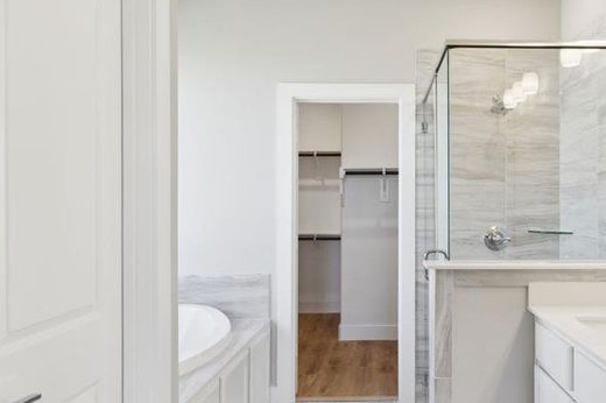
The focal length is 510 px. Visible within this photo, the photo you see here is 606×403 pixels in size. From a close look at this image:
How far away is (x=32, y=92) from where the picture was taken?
4.25ft

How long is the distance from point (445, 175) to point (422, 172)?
0.63 metres

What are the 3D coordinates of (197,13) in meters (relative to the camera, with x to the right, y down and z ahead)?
(-0.65, -1.21, 3.47)

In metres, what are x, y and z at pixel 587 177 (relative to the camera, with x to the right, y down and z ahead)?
(1.47, -0.13, 2.42)

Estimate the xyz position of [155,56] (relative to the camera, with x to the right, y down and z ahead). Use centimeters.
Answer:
(-43, -44, 164)

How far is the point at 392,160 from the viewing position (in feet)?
16.6

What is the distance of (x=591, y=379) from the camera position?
137 cm

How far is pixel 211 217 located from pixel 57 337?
6.89 feet

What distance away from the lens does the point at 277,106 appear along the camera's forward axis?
11.1 ft

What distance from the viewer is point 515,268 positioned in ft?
6.30

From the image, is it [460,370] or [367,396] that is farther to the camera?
[367,396]

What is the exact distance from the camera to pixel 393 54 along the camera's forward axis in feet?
10.7

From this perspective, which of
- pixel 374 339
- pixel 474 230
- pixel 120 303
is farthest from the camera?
pixel 374 339

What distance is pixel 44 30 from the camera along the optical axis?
1.34m

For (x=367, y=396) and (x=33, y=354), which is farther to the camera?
(x=367, y=396)

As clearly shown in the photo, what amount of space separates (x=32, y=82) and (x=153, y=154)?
397mm

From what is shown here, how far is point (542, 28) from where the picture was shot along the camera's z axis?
313 cm

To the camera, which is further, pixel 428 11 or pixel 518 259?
pixel 428 11

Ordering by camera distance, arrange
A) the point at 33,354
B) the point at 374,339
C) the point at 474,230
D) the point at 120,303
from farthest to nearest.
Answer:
the point at 374,339, the point at 474,230, the point at 120,303, the point at 33,354

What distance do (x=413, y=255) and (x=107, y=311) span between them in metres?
2.08

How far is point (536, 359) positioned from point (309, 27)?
246cm

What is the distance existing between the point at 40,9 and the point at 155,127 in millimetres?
423

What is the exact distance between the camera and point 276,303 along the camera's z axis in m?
3.35
